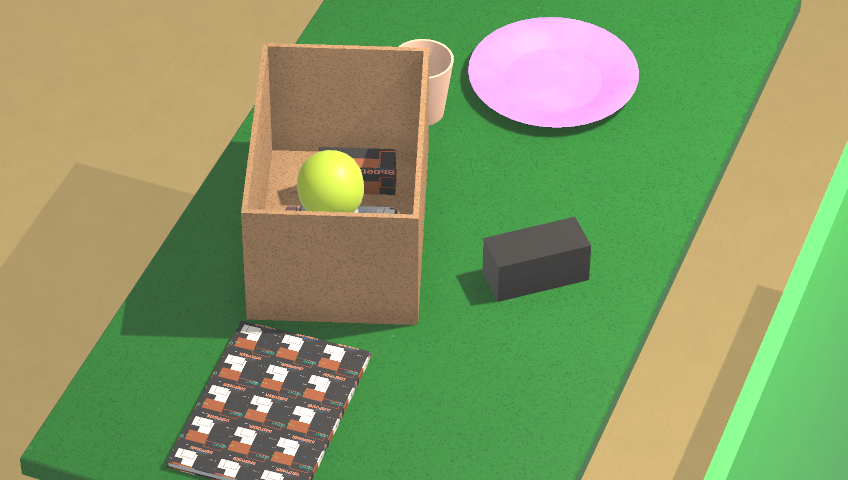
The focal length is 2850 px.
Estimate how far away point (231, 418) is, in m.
3.194
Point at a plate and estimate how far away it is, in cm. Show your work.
Location: (553, 72)
Endpoints: (468, 72), (638, 72)
Apparent size = 638 − 468 = 170 px
Real size ≈ 21.6 cm
Depth = focal length × real size / apparent size = 2850 × 21.6 / 170 = 362.1 cm
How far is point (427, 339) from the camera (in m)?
3.299
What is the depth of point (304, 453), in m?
3.156
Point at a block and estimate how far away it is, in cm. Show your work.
Location: (536, 259)
Endpoints: (483, 271), (590, 246)
Apparent size = √((590 − 483)² + (271 − 246)²) = 110 px
Real size ≈ 12.9 cm
Depth = focal length × real size / apparent size = 2850 × 12.9 / 110 = 334.2 cm
